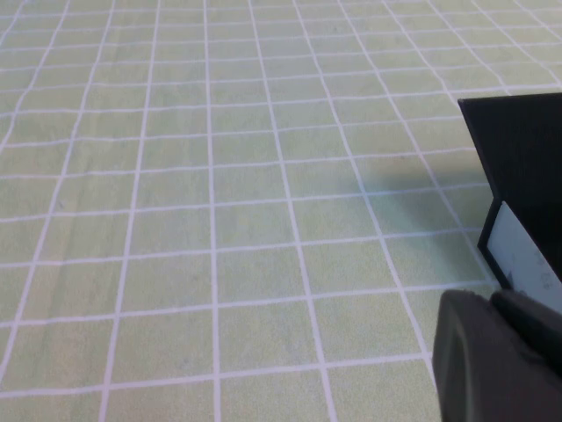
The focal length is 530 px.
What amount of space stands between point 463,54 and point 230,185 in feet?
0.933

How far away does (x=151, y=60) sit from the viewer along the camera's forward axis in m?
0.503

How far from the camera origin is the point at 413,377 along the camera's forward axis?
251mm

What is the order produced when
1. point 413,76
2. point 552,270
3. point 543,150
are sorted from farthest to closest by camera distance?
point 413,76, point 543,150, point 552,270

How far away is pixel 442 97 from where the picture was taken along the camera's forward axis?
1.457 ft

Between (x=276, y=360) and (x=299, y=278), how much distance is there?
5.4 cm

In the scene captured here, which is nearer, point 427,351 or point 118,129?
point 427,351

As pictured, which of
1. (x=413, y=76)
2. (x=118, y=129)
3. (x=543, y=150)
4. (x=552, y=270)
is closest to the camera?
(x=552, y=270)

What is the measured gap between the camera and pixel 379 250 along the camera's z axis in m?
0.313

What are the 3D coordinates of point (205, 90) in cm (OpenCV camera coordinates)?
(-6.2, -11.0, 45.9)

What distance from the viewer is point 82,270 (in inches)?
12.04

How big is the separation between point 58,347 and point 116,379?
38mm

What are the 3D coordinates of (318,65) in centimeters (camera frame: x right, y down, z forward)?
(3.8, -14.1, 49.1)

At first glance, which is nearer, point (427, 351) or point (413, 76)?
point (427, 351)

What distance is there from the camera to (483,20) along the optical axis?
1.845 feet

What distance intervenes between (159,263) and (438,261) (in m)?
0.161

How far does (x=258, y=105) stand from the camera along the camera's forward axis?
17.31 inches

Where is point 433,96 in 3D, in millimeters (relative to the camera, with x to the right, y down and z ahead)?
(130, -102, 446)

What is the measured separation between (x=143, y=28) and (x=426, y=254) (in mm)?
401

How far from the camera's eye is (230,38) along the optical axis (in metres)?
0.538

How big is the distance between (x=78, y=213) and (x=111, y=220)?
0.024 meters

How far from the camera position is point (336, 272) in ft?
0.988
